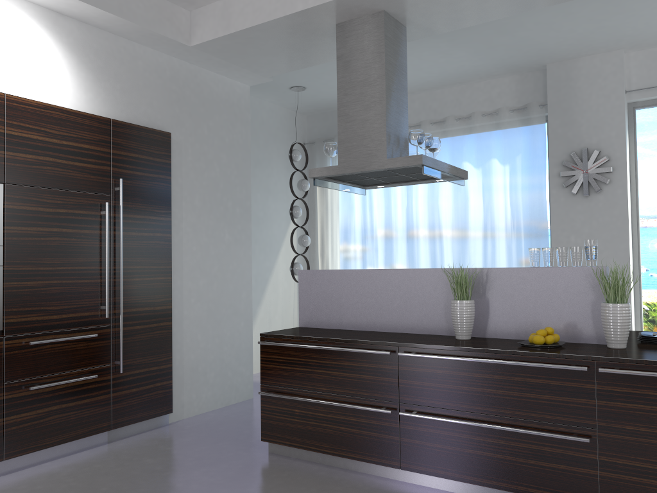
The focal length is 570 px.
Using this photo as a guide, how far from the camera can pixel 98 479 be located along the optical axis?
142 inches

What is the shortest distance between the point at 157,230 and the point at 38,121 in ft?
4.09

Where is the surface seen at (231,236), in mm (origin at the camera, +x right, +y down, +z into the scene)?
(-950, -98, 5595)

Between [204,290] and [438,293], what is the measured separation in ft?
7.80

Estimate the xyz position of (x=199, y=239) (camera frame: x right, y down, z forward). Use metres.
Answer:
(-1.19, -0.07, 5.24)

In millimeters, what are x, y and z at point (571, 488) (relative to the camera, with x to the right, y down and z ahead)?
(1240, 1233, 2905)

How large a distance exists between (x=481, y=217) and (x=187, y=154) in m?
3.45

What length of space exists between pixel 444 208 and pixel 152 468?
14.8 ft

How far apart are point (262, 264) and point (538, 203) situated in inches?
134

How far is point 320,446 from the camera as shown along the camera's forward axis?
3762 millimetres

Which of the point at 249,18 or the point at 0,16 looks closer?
the point at 0,16

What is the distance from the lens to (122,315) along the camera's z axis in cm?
439

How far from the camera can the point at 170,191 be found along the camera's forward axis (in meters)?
4.89

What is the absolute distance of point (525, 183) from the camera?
21.1 feet

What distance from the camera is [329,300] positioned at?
4.31 meters

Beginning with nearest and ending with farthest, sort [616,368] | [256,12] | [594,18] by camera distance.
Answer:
[616,368] < [256,12] < [594,18]

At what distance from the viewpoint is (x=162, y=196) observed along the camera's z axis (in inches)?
189

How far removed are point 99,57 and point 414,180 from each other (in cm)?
269

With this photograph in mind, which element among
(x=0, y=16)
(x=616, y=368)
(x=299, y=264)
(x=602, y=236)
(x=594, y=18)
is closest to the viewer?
(x=616, y=368)

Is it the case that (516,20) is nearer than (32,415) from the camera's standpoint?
No

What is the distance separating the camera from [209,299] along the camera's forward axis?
5315mm

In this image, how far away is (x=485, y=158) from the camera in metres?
6.67

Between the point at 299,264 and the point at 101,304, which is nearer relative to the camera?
the point at 101,304
